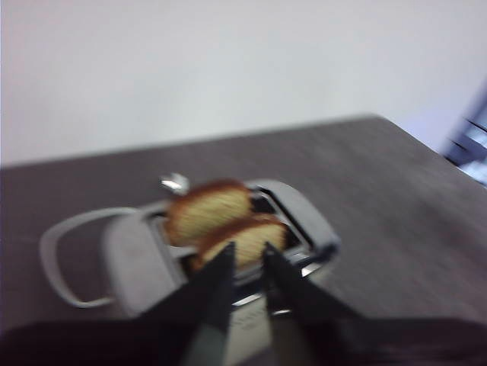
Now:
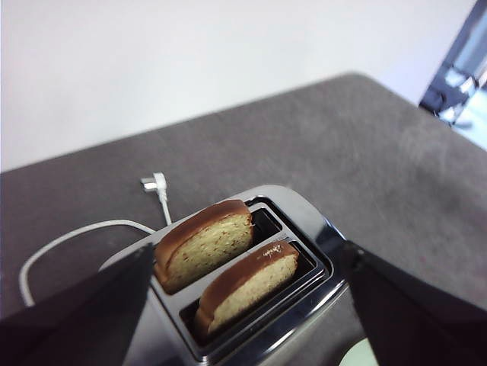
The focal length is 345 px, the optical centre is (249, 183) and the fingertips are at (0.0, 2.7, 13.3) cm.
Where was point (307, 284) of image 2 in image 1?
[292, 254]
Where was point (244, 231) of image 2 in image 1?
[244, 210]
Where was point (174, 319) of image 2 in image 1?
[169, 259]
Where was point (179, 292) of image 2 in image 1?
[181, 247]
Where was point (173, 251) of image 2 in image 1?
[180, 209]
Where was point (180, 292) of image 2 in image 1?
[183, 247]
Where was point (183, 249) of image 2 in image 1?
[187, 209]
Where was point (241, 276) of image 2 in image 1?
[228, 230]
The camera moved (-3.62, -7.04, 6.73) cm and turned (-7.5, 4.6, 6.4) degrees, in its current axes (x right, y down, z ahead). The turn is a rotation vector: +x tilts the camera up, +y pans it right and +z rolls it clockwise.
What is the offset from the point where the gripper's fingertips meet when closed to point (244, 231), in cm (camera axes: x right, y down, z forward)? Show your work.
Same point in image 1: (244, 210)
Lens distortion: small
Without the rotation = (244, 210) rotated by (7.5, -4.6, -6.4) degrees = (217, 167)
Disparity in y = 167 - 231 = -64 px
Pixels from centre = 167 - 183 = -16 px
Depth = (focal length * move down - pixels from centre * move ahead) / disparity = (345 * (-7.04) - (-16) * 6.73) / (-64) = (-2428.8 - (-107.68)) / (-64) = -2321.12 / (-64) = 36.3 cm
Right of the camera = (x - centre x) * depth / focal length = (244 - 249) * 36.3 / 345 = -0.5 cm
Down from the camera = (y - centre y) * depth / focal length = (231 - 183) * 36.3 / 345 = 5.1 cm
From the fingertips = (right, down, depth) - fingertips = (-0.5, 5.1, 36.3) - (0.0, 2.7, 13.3) = (-0.5, 2.4, 23.0) cm
Would the fingertips close on that exact spot? no
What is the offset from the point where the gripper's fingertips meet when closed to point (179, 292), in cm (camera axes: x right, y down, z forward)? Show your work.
Same point in image 1: (181, 247)
Lens distortion: small
Without the rotation = (181, 247) rotated by (7.5, -4.6, -6.4) degrees = (158, 211)
Disparity in y = 211 - 292 = -81 px
Pixels from centre = 211 - 183 = 28 px
Depth = (focal length * move down - pixels from centre * move ahead) / disparity = (345 * (-7.04) - 28 * 6.73) / (-81) = (-2428.8 - 188.44) / (-81) = -2617.24 / (-81) = 32.3 cm
Right of the camera = (x - centre x) * depth / focal length = (179 - 249) * 32.3 / 345 = -6.6 cm
Down from the camera = (y - centre y) * depth / focal length = (292 - 183) * 32.3 / 345 = 10.2 cm
From the fingertips = (right, down, depth) - fingertips = (-6.6, 10.2, 32.3) - (0.0, 2.7, 13.3) = (-6.6, 7.5, 19.0) cm
Would the fingertips close on that exact spot? no
